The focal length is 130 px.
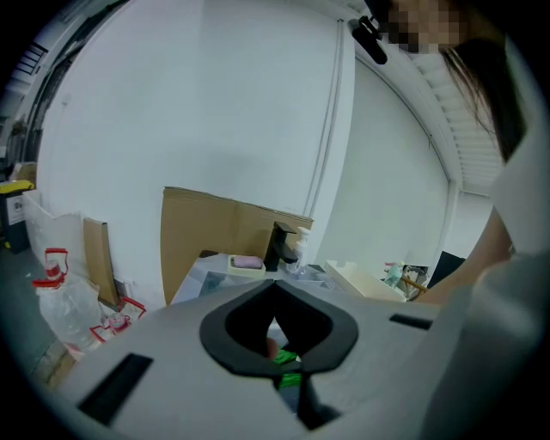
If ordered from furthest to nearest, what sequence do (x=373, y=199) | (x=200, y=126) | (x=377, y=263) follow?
(x=377, y=263) → (x=373, y=199) → (x=200, y=126)

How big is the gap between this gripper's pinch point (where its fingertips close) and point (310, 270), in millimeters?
454

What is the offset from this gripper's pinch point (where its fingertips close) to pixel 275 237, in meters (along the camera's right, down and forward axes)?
(-0.005, 0.011, 0.302)

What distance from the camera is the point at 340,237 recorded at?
0.88 meters

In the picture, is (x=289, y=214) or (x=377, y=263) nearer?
(x=289, y=214)

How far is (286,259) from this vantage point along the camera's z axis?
0.32m

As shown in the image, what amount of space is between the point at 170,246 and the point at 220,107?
58.9cm

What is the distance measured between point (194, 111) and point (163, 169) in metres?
0.26

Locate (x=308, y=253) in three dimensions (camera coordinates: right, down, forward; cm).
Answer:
(15.7, 17.1, 58.2)

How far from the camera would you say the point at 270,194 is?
0.51 metres

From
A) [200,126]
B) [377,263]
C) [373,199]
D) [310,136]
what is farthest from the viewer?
[377,263]

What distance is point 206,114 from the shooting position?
38.9cm

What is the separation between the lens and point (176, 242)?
44.0cm

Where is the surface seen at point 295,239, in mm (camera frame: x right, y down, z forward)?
(86, 92, 533)

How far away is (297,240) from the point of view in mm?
536

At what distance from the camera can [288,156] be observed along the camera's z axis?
19.69 inches

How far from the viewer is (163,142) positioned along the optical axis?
1.209 ft

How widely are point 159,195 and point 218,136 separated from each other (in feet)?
1.07

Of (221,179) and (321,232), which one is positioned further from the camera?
(321,232)

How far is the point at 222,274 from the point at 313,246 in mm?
409

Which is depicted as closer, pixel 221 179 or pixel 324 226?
pixel 221 179

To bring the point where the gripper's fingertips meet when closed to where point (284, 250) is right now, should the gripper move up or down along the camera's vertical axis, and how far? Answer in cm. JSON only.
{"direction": "down", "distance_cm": 3.9}

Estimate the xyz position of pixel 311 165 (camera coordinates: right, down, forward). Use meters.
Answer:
(0.161, -0.228, 0.530)

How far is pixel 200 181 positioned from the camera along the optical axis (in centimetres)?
43.8

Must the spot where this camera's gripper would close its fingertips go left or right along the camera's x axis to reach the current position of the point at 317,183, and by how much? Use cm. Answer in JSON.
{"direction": "right", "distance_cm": 17.9}

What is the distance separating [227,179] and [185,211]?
20.2cm

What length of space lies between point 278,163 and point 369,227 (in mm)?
937
